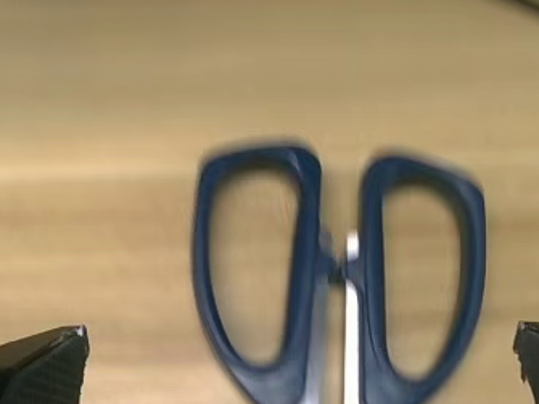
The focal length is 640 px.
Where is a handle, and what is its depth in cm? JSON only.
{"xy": [391, 395], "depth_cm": 16.6}
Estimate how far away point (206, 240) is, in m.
0.183
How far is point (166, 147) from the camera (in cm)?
20.0
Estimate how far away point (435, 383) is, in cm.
17.0
